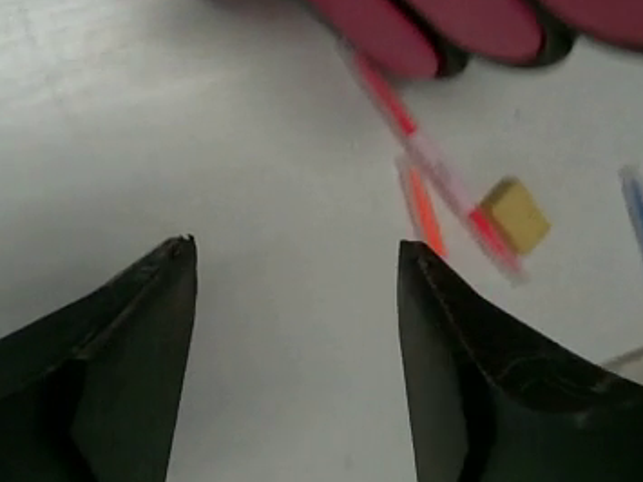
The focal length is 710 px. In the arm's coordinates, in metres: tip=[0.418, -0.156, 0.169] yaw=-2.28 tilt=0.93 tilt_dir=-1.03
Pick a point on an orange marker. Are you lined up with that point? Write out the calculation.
Orange marker: pixel (419, 203)
Spot straight below the gripper: (165, 207)
Gap right in the image: about 0.117 m
Gap up in the image: about -0.001 m
Image right, in the arm's axes = (cos(yaw), sin(yaw)) = (cos(-2.28), sin(-2.28)) = (-0.651, -0.759)
Image up, in the arm's axes = (-sin(yaw), cos(yaw)) = (0.759, -0.651)
Move = gap right * image right + gap up * image up = 0.117 * (-0.651, -0.759) + (-0.001) * (0.759, -0.651) = (-0.077, -0.088) m
Goal = tip + move = (0.418, -0.156) + (-0.077, -0.088) = (0.341, -0.244) m
Length of the move = sqrt((-0.077)^2 + (-0.088)^2) = 0.117 m
Lined up (within 0.02 m)? 0.117 >= 0.02, so no
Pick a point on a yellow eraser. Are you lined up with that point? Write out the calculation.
Yellow eraser: pixel (511, 209)
Spot straight below the gripper: (165, 207)
Gap right in the image: about 0.163 m
Gap up in the image: about -0.005 m
Image right, in the arm's axes = (cos(yaw), sin(yaw)) = (cos(-2.28), sin(-2.28)) = (-0.651, -0.759)
Image up, in the arm's axes = (-sin(yaw), cos(yaw)) = (0.759, -0.651)
Move = gap right * image right + gap up * image up = 0.163 * (-0.651, -0.759) + (-0.005) * (0.759, -0.651) = (-0.110, -0.120) m
Goal = tip + move = (0.418, -0.156) + (-0.110, -0.120) = (0.308, -0.276) m
Length of the move = sqrt((-0.110)^2 + (-0.120)^2) = 0.163 m
Lined up (within 0.02 m)? 0.163 >= 0.02, so no
